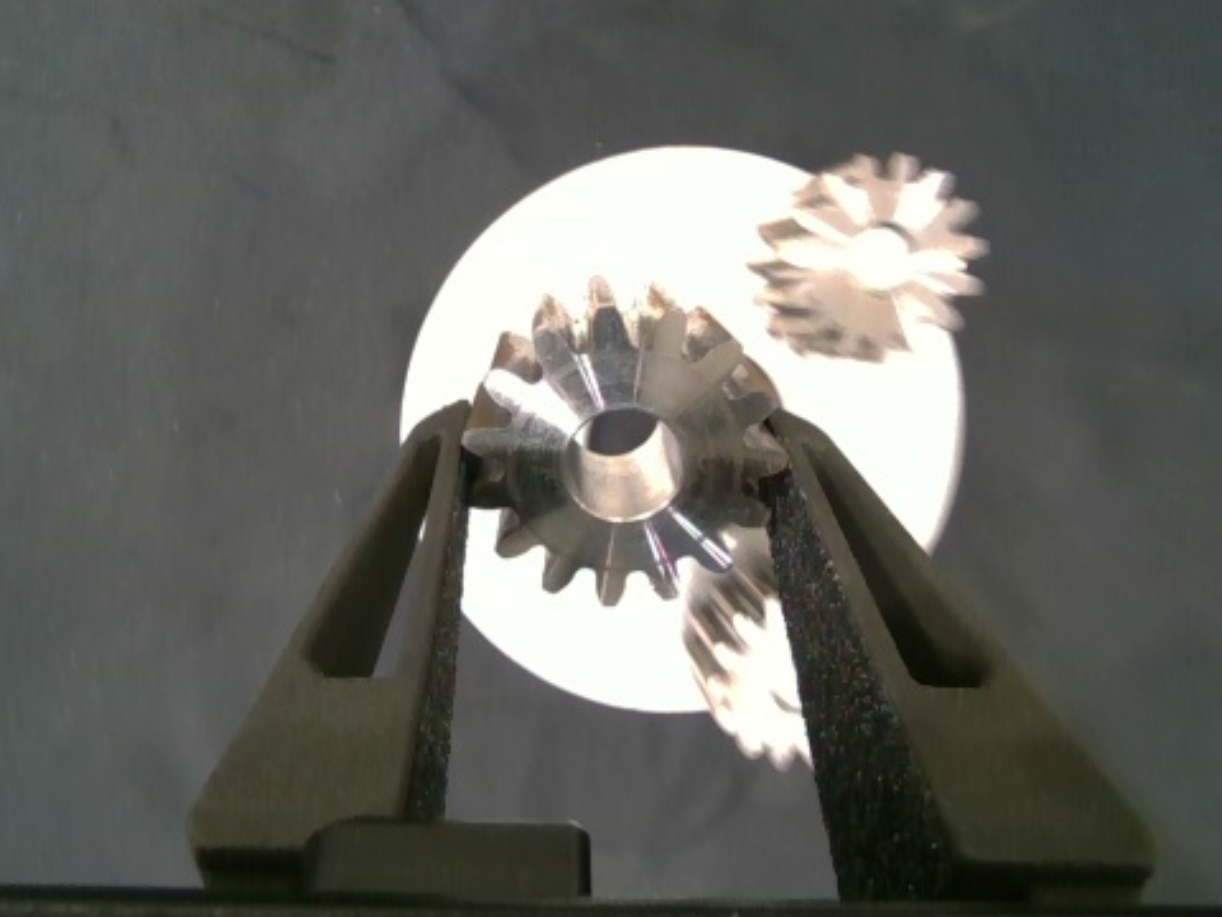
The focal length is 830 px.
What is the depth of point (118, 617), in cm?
20.3
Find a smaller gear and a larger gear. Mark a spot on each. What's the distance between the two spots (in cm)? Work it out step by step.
Smaller gear: pixel (869, 258), depth ≈ 16.8 cm
Larger gear: pixel (673, 462), depth ≈ 11.1 cm
Offset in the image plane ≈ 6.4 cm
Depth offset = 16.8 - 11.1 = 5.7 cm
Total distance = √(offset in the image plane² + depth offset²) = √(6.4² + 5.7²) = 8.6 cm
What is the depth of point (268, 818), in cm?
6.3
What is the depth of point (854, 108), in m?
0.199
